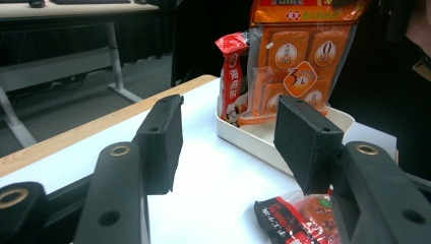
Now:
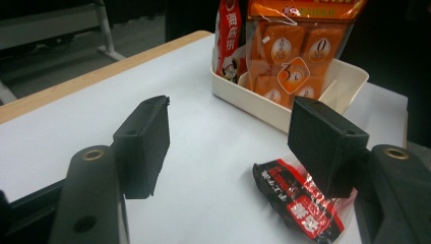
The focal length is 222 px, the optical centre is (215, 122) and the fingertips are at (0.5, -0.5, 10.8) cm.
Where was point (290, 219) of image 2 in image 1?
out of view
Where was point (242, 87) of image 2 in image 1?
[243, 131]
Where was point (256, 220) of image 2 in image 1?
out of view
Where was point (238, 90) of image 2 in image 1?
[240, 133]
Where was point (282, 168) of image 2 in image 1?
[280, 205]
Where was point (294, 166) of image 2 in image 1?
[292, 203]
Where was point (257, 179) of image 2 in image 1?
[258, 216]
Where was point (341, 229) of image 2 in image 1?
out of view
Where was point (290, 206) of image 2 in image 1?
[288, 242]
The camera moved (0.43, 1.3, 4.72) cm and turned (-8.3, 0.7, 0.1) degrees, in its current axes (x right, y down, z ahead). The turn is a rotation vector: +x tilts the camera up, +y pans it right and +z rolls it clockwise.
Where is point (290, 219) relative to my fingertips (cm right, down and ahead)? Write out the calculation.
In image 1: out of view, so can't triangulate
Estimated depth: about 25.0 cm
Right of the camera = (x - centre x) * depth / focal length = (290 - 215) * 25.0 / 222 = 8.4 cm
Down from the camera = (y - centre y) * depth / focal length = (219 - 122) * 25.0 / 222 = 10.9 cm
From the fingertips = (right, down, depth) - fingertips = (8.4, 10.9, 25.0) - (0.5, -0.5, 10.8) = (7.9, 11.4, 14.2) cm
Would the fingertips close on that exact spot? no
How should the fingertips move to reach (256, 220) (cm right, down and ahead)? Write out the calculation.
In image 1: out of view, so can't triangulate
Estimated depth: about 25.4 cm
Right of the camera = (x - centre x) * depth / focal length = (256 - 215) * 25.4 / 222 = 4.7 cm
Down from the camera = (y - centre y) * depth / focal length = (220 - 122) * 25.4 / 222 = 11.2 cm
From the fingertips = (right, down, depth) - fingertips = (4.7, 11.2, 25.4) - (0.5, -0.5, 10.8) = (4.2, 11.7, 14.6) cm
Would the fingertips close on that exact spot? no
